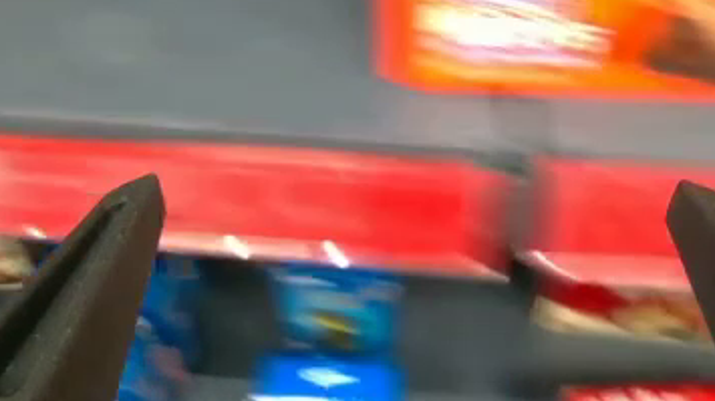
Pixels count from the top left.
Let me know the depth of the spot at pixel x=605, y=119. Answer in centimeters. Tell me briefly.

Relative to the camera, the spot at pixel x=605, y=119 sits at a depth of 20.8cm.

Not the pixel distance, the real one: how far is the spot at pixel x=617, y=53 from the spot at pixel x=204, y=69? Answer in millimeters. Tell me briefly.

The straight-line distance between the spot at pixel x=617, y=53 and the spot at pixel x=204, y=69 is 132mm.

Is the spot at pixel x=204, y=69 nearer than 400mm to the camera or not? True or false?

True.

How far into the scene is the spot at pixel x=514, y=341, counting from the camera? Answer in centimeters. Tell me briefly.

From where the picture was taken, the spot at pixel x=514, y=341 is about 55.1cm away.

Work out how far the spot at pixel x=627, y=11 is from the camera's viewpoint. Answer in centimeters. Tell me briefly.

The camera is separated from the spot at pixel x=627, y=11 by 19.4cm.

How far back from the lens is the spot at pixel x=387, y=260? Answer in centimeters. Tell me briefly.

Along the camera's viewing axis, the spot at pixel x=387, y=260 is 21.4cm out.

